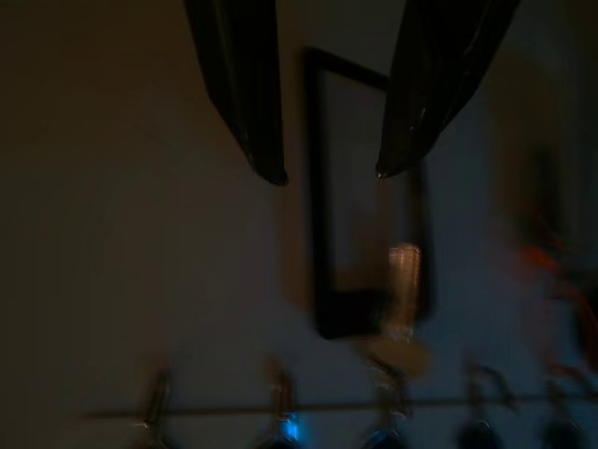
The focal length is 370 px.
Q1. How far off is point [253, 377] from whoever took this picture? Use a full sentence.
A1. Measured from the camera, point [253, 377] is 0.131 meters away.

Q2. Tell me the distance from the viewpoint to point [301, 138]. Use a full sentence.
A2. From the lens, point [301, 138] is about 0.143 meters away.

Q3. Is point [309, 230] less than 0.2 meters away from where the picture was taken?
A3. yep

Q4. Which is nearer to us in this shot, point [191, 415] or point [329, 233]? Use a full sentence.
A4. Weighing point [191, 415] against point [329, 233] for camera distance, the nearer is point [191, 415].

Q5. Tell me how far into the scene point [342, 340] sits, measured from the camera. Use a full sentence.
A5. The distance from the camera to point [342, 340] comes out to 0.142 meters.

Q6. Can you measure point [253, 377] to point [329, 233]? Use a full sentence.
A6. The straight-line distance between point [253, 377] and point [329, 233] is 0.060 meters.

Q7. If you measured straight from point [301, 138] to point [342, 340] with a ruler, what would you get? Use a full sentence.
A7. The 3D distance between point [301, 138] and point [342, 340] comes to 0.079 meters.

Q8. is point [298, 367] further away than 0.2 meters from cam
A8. nope

